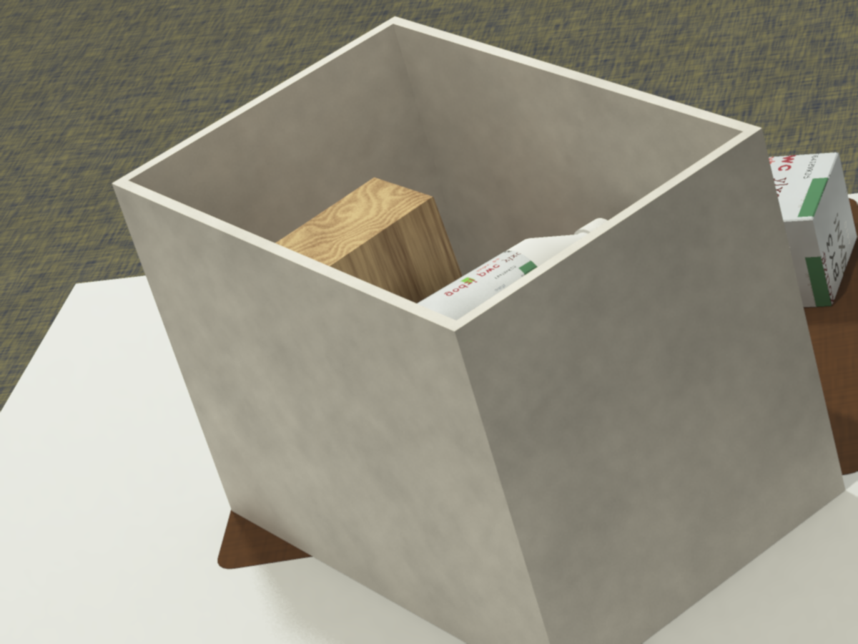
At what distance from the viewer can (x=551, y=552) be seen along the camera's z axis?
137.8 cm

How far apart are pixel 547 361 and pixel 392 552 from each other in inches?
7.51

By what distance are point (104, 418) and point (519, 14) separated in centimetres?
187.8

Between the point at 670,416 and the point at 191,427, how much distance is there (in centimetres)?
41.8

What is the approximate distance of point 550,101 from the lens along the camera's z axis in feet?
4.980

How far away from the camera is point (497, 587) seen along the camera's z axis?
140.8 cm

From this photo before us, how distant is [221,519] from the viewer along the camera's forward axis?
163.3 cm

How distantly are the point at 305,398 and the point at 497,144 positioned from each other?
0.672ft

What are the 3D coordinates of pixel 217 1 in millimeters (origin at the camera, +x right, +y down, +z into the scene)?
(-285, -433, 3852)

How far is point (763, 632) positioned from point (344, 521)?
0.783ft

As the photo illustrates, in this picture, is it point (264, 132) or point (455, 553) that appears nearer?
point (455, 553)

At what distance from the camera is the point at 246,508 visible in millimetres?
1617

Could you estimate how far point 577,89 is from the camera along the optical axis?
149.1cm

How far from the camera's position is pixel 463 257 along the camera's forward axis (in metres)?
1.684

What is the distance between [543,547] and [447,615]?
0.118 meters

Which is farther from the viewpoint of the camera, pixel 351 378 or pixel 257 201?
pixel 257 201

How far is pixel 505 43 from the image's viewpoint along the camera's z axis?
3.503 m

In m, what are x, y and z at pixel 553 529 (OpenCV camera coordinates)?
(0.060, 0.100, 1.375)

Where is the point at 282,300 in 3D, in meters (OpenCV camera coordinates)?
(-0.073, -0.011, 1.433)

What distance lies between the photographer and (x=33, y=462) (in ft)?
5.715
